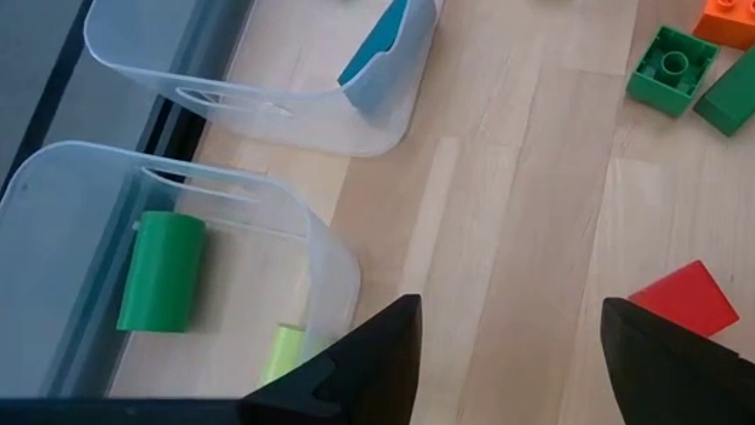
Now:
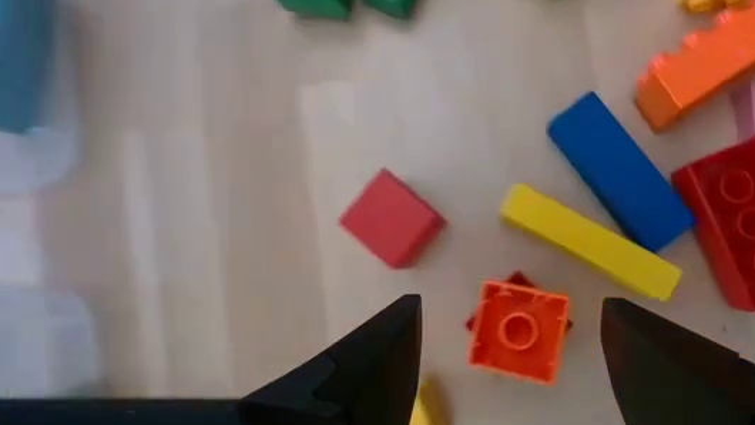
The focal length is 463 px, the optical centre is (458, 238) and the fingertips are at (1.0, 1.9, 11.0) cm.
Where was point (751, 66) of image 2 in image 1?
out of view
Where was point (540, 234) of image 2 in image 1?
out of view
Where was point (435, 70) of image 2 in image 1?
[742, 189]
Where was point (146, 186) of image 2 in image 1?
[445, 189]
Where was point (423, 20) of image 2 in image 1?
[744, 143]
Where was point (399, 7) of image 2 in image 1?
[737, 127]
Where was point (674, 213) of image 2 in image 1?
out of view
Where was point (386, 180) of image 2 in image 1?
[700, 271]
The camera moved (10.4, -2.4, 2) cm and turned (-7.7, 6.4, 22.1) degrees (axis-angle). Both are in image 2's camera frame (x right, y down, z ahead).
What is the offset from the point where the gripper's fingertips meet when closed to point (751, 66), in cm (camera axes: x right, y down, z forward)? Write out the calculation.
Match in image 1: out of view, so can't triangulate
Depth by eye ≈ 18.1 cm
Right of the camera ≈ 11.6 cm
Down from the camera ≈ -6.8 cm
Offset = (right, down, depth) - fingertips = (11.6, -6.8, 18.1) - (1.0, 1.9, 11.0) = (10.6, -8.7, 7.1) cm
Between the fingers? no
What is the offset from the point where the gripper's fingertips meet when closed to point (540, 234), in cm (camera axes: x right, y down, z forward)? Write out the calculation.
Match in image 1: out of view, so can't triangulate
Depth by eye ≈ 18.8 cm
Right of the camera = (x - centre x) × depth / focal length = (540 - 458) × 18.8 / 463 = 3.3 cm
Down from the camera = (y - centre y) × depth / focal length = (234 - 238) × 18.8 / 463 = -0.2 cm
Offset = (right, down, depth) - fingertips = (3.3, -0.2, 18.8) - (1.0, 1.9, 11.0) = (2.3, -2.1, 7.8) cm
Between the fingers? no
